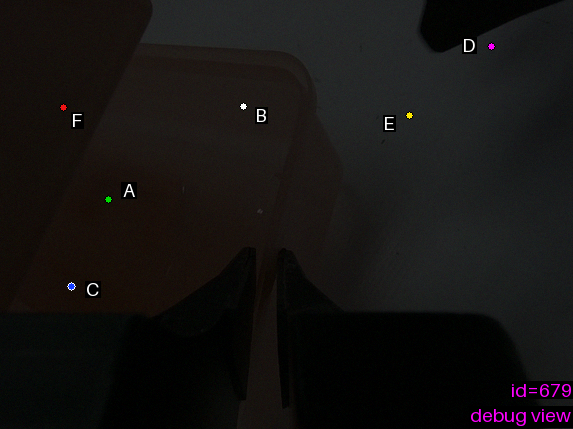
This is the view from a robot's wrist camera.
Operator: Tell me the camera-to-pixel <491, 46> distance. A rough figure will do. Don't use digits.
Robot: two hundred sixty-three millimetres
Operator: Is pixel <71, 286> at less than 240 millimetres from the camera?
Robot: nope
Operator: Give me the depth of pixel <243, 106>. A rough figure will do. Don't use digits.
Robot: two hundred thirty-seven millimetres
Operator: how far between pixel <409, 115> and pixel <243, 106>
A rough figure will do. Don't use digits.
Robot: one hundred twenty-nine millimetres
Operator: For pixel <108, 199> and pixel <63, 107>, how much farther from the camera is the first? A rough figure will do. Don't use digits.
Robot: two hundred twenty-five millimetres
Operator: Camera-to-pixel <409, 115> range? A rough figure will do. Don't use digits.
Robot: two hundred seventy millimetres
